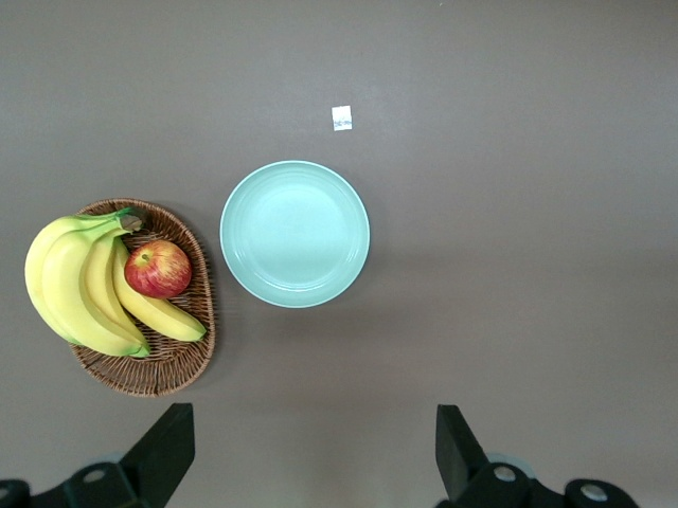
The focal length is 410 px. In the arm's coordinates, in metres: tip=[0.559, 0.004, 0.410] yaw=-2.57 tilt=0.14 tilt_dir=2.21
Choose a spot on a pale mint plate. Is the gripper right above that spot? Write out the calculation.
Pale mint plate: at (295, 234)
Spot straight below the gripper: (331, 235)
Offset right in the picture ≈ -0.050 m
Offset up in the picture ≈ 0.001 m
Picture right, in the arm's axes = (cos(yaw), sin(yaw)) = (cos(-2.57), sin(-2.57)) = (-0.841, -0.541)
Picture up, in the arm's axes = (-sin(yaw), cos(yaw)) = (0.541, -0.841)
Move = offset right × picture right + offset up × picture up = -0.050 × (-0.841, -0.541) + 0.001 × (0.541, -0.841) = (0.043, 0.026) m
Target = tip + move = (0.559, 0.004) + (0.043, 0.026) = (0.602, 0.030) m
Distance to move = √(0.043² + 0.026²) = 0.050 m
Lined up (within 0.02 m)? 0.050 ≥ 0.02, so no
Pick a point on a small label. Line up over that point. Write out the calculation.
Small label: at (341, 118)
Spot straight below the gripper: (331, 235)
Offset right in the picture ≈ 0.017 m
Offset up in the picture ≈ 0.153 m
Picture right, in the arm's axes = (cos(yaw), sin(yaw)) = (cos(-2.57), sin(-2.57)) = (-0.841, -0.541)
Picture up, in the arm's axes = (-sin(yaw), cos(yaw)) = (0.541, -0.841)
Move = offset right × picture right + offset up × picture up = 0.017 × (-0.841, -0.541) + 0.153 × (0.541, -0.841) = (0.068, -0.138) m
Target = tip + move = (0.559, 0.004) + (0.068, -0.138) = (0.627, -0.134) m
Distance to move = √(0.068² + (-0.138)²) = 0.154 m
Lined up to begin with (within 0.02 m)? 0.154 ≥ 0.02, so no
